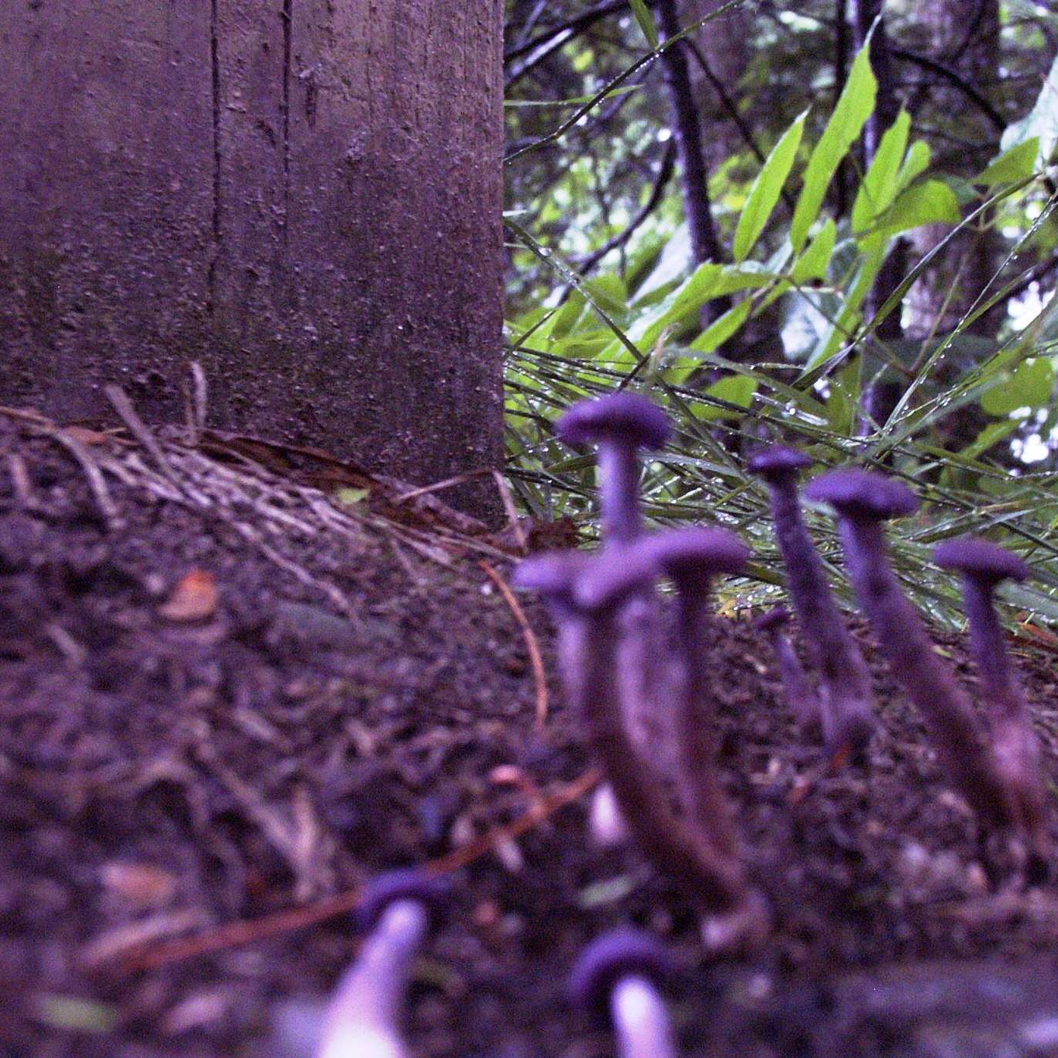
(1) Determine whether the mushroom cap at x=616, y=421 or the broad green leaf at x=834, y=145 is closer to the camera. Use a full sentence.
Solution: Out of the mushroom cap at x=616, y=421 and the broad green leaf at x=834, y=145, closest to the camera is the mushroom cap.
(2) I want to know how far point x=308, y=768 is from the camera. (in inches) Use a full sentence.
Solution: The z-distance from the camera to point x=308, y=768 is 10.1 inches.
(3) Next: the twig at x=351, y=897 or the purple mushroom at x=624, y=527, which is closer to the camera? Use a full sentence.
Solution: Between the purple mushroom at x=624, y=527 and the twig at x=351, y=897, the nearer to the camera turns out to be the twig.
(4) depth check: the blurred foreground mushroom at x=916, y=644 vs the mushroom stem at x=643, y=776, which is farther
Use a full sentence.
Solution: Between the blurred foreground mushroom at x=916, y=644 and the mushroom stem at x=643, y=776, the more distant from the lens is the blurred foreground mushroom.
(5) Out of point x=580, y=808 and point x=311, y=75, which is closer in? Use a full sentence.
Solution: Of point x=580, y=808 and point x=311, y=75, the lower depth value goes to point x=580, y=808.
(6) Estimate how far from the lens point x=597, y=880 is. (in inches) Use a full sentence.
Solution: The distance from the camera to point x=597, y=880 is 10.0 inches.
